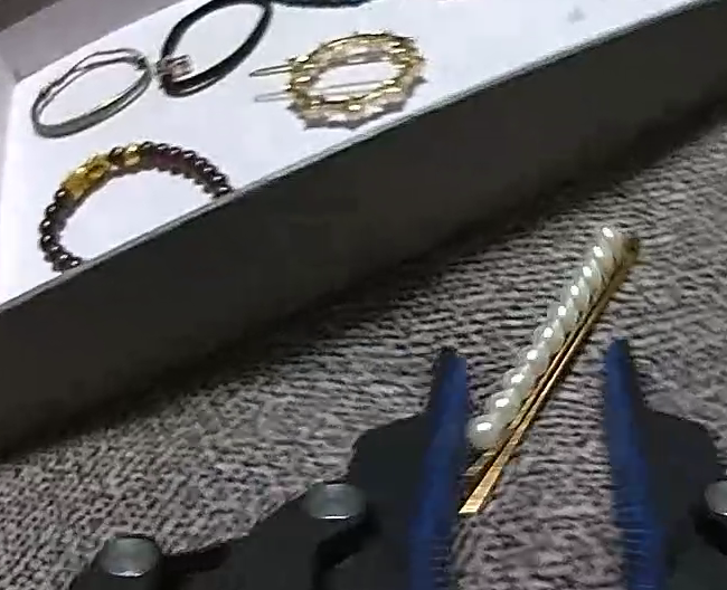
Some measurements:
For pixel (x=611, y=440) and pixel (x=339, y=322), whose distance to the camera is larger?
Pixel (x=339, y=322)

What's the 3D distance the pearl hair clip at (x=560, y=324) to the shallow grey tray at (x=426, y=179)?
0.036 meters

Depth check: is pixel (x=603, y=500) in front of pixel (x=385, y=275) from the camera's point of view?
Yep

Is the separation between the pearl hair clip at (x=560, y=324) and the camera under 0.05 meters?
Nope

